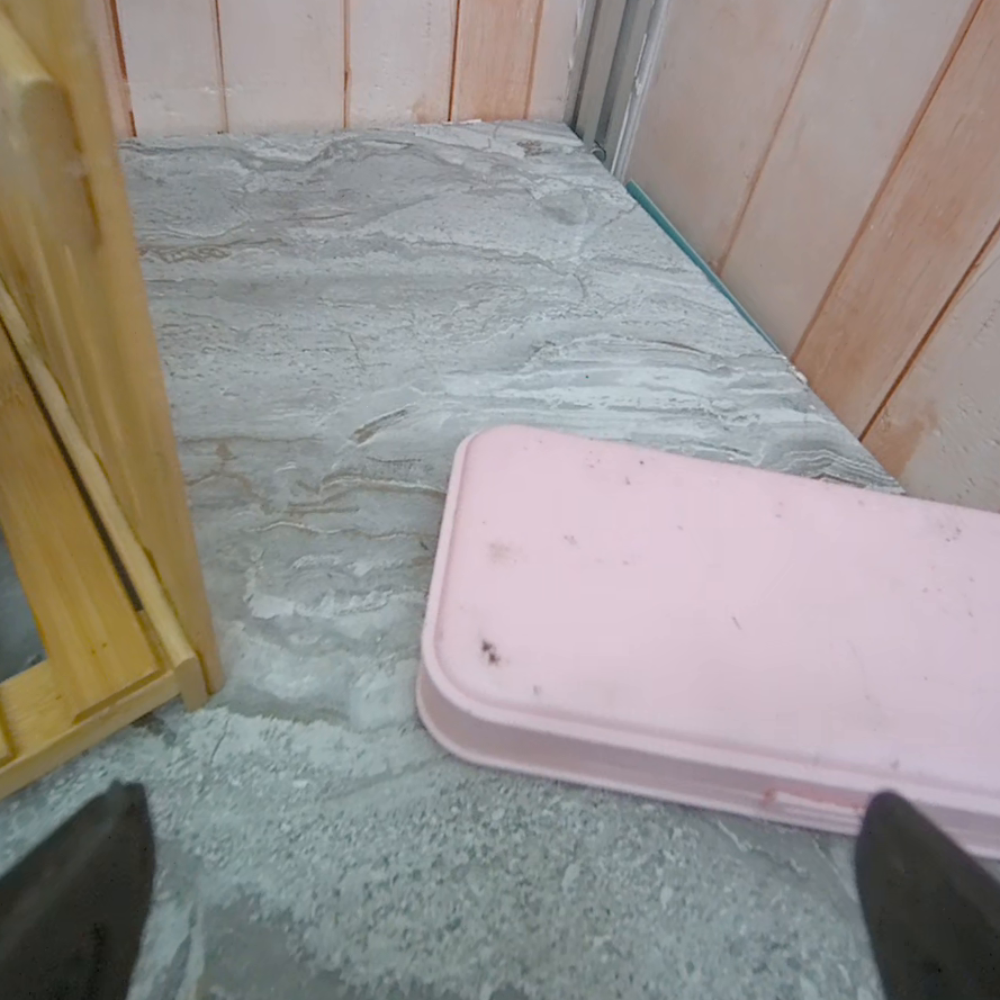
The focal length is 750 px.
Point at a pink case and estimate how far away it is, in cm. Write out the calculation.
Location: (810, 636)
Endpoints: (818, 829), (880, 491)
Size in the image = √((880 − 818)² + (829 − 491)²) = 344 px
Actual size ≈ 9.6 cm
Distance = focal length × actual size / size in the image = 750 × 9.6 / 344 = 20.9 cm
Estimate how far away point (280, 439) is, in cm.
26.3
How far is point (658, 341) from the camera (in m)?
0.337
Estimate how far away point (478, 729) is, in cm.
18.0
